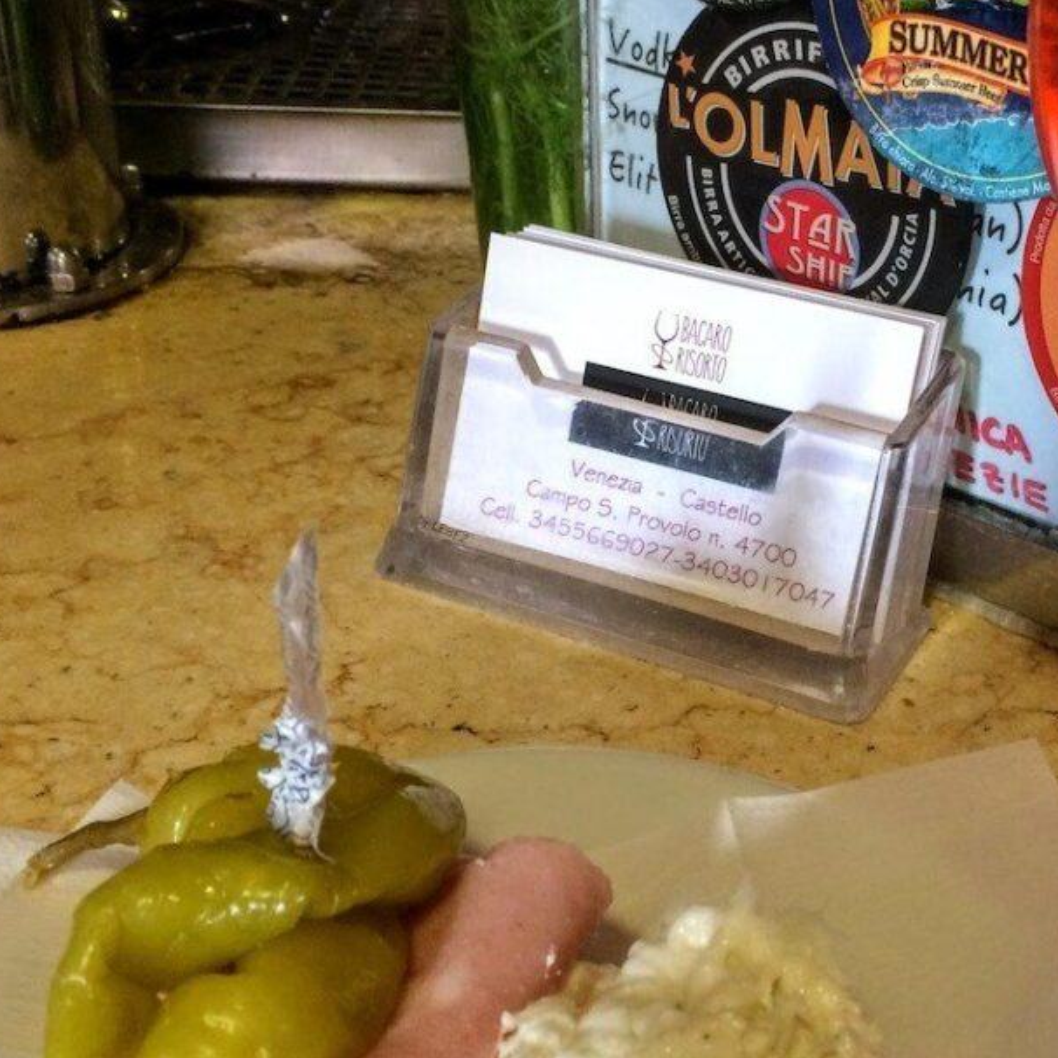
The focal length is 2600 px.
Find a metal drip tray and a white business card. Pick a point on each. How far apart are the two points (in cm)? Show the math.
Metal drip tray: at (288, 81), depth ~ 68.0 cm
White business card: at (681, 432), depth ~ 47.5 cm
Difference in the image plane ~ 14.7 cm
Depth difference = 68.0 - 47.5 = 20.5 cm
Total distance = sqrt(difference in the image plane**2 + depth difference**2) = sqrt(14.7**2 + 20.5**2) = 25.2 cm
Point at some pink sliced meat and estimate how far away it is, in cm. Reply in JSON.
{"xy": [435, 1022], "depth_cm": 38.4}
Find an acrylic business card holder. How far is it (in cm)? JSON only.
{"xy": [664, 604], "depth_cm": 48.8}
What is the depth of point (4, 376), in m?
0.578
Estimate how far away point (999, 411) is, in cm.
48.7
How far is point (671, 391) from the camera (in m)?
0.479
